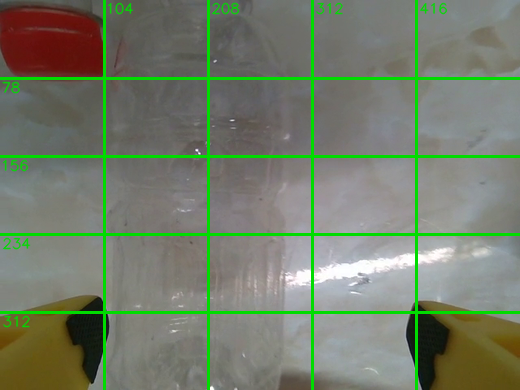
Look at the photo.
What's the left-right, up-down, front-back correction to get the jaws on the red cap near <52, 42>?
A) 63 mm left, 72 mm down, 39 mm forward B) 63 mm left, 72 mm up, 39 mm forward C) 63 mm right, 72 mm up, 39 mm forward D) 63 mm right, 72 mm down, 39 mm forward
B)
